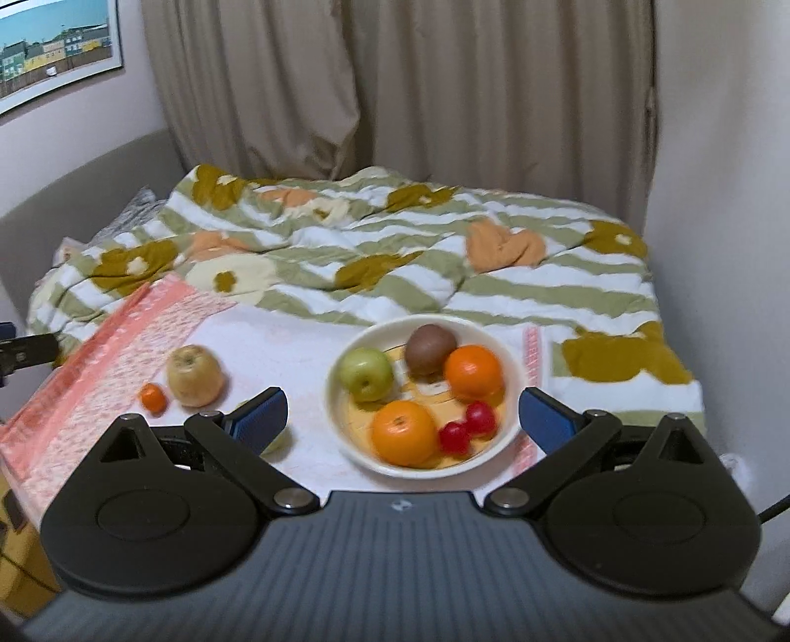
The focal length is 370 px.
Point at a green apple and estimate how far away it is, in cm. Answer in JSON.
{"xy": [366, 373], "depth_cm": 33.7}
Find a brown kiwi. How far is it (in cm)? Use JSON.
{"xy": [429, 346], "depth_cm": 37.1}
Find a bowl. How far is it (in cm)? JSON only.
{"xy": [388, 335], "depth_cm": 41.2}
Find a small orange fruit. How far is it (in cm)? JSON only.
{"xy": [404, 435], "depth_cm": 28.0}
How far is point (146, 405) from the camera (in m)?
0.347
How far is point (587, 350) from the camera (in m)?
0.527
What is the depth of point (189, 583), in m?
0.032
